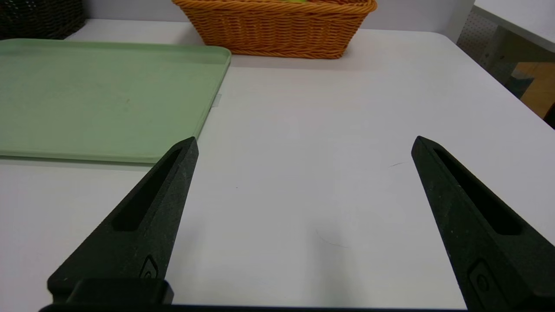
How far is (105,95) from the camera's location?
342 mm

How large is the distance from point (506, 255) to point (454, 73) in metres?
0.45

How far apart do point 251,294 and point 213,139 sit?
16.1 centimetres

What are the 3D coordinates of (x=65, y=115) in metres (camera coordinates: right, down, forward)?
(-0.239, -0.047, 0.310)

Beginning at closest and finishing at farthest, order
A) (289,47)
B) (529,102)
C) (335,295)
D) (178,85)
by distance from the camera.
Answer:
(335,295), (178,85), (289,47), (529,102)

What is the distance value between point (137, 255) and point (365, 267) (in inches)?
6.50

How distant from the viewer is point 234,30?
1.364 feet

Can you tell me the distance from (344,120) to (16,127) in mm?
351

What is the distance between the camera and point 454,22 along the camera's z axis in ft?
1.82

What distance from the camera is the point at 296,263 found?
19.5cm

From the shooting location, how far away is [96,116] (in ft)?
1.02

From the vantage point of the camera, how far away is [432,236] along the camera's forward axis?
0.21 metres

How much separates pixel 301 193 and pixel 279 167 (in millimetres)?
36

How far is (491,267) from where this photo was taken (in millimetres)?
69

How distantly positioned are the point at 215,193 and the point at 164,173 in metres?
0.15

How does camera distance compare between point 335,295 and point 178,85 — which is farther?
point 178,85

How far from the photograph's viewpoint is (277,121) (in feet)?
1.04

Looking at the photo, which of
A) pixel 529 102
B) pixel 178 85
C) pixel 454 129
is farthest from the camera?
pixel 529 102

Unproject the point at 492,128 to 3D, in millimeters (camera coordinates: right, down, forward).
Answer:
(245, -34, 321)

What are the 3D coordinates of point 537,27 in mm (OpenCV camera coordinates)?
(553, -279, 600)

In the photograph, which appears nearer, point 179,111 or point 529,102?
point 179,111

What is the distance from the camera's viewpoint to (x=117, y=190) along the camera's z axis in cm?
23.7

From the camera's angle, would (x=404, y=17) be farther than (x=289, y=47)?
Yes
